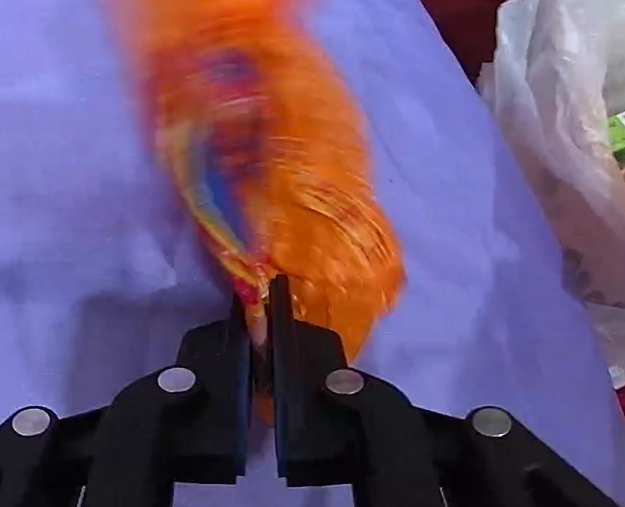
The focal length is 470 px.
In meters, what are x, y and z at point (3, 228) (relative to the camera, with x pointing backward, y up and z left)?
(-0.123, 0.004, 0.094)

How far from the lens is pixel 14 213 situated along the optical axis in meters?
0.125

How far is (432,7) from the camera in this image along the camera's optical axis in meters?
0.476

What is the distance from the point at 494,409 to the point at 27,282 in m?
0.124

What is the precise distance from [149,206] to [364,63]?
0.340ft

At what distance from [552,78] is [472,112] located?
3.9 centimetres

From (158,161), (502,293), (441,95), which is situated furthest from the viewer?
(441,95)

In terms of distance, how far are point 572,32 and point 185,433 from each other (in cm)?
20.7

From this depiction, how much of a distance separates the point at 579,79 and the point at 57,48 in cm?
21.0

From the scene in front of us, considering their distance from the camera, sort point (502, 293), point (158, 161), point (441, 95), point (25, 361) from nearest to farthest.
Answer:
point (25, 361) → point (158, 161) → point (502, 293) → point (441, 95)

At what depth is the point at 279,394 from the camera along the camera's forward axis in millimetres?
84

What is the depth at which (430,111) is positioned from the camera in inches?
7.18

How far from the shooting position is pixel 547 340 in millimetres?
167

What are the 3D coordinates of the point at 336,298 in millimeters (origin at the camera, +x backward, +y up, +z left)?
(-126, -12, -6)

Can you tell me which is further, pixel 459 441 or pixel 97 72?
pixel 97 72

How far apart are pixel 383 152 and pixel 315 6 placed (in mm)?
74

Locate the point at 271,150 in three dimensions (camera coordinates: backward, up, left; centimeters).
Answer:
(-12.4, 2.7, 1.1)

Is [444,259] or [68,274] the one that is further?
[444,259]

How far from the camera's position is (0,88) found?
0.135 m

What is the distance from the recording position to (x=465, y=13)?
45.7cm

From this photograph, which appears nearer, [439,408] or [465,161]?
[439,408]

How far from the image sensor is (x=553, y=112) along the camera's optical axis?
0.172 metres

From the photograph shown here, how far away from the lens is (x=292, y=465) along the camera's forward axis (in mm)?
71
